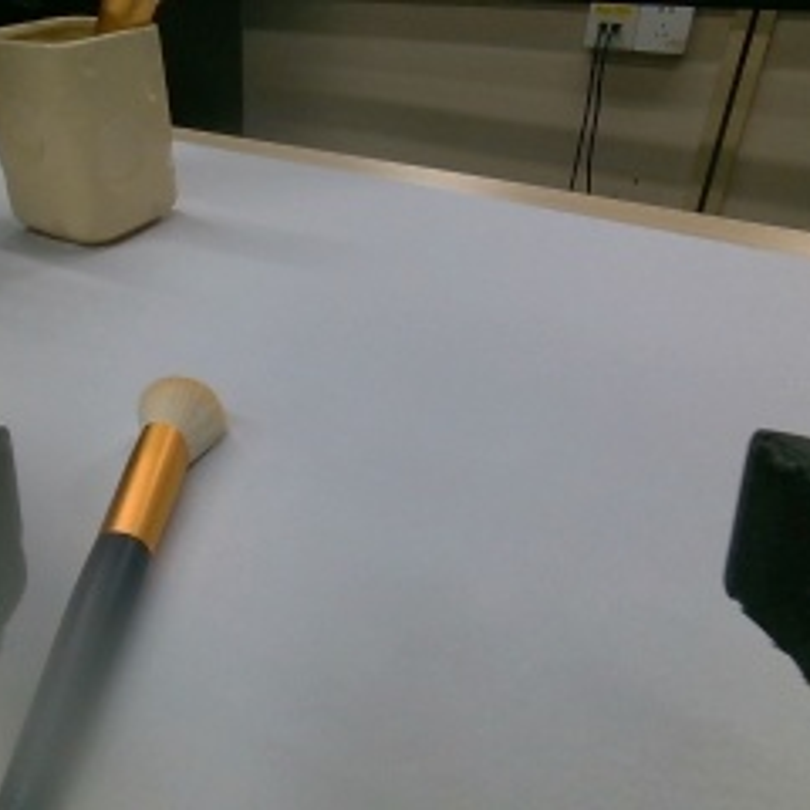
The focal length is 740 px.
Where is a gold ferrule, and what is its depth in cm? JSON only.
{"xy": [156, 470], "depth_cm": 22.9}
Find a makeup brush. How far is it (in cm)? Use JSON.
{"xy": [180, 413], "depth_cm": 24.8}
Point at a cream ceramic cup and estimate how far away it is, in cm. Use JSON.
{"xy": [72, 82], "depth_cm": 36.7}
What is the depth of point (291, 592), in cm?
21.0
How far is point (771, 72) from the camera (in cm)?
124.1
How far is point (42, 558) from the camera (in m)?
0.224
